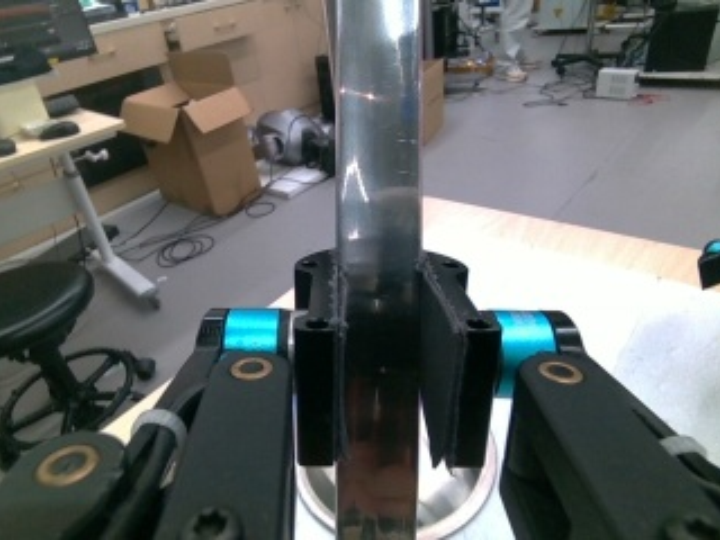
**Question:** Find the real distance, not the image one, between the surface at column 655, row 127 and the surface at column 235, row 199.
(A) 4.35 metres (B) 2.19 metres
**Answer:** B

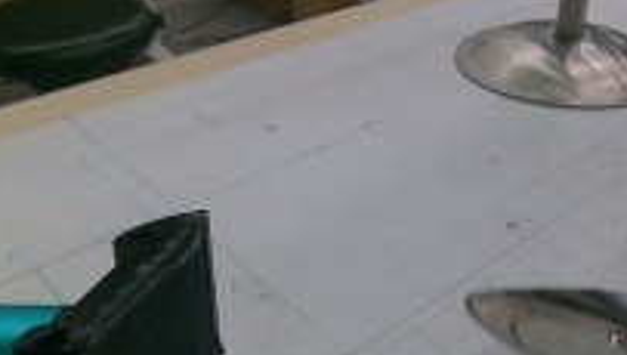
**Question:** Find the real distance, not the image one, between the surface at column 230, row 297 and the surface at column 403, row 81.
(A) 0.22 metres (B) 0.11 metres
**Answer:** A

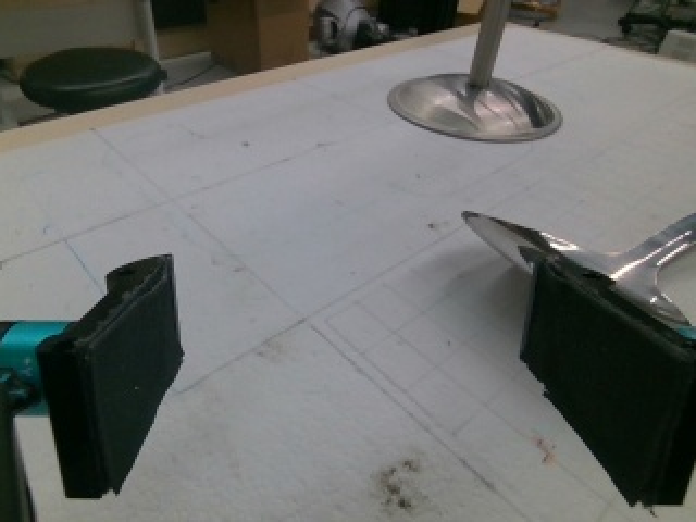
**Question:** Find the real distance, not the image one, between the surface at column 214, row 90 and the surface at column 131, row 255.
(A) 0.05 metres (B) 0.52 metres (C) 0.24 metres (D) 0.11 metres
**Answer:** C

